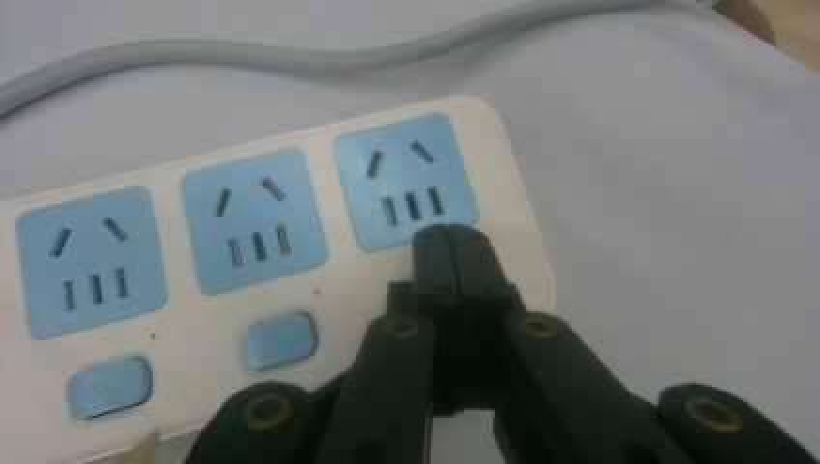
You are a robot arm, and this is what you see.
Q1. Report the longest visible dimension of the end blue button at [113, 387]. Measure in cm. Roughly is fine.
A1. Best guess, 2 cm.

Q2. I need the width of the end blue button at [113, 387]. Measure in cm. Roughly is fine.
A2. 1 cm

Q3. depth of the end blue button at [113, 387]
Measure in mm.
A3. Estimated at 101 mm.

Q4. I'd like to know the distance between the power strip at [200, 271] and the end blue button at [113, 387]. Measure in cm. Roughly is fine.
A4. It's about 3 cm.

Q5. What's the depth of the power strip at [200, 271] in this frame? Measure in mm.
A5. I'd estimate 108 mm.

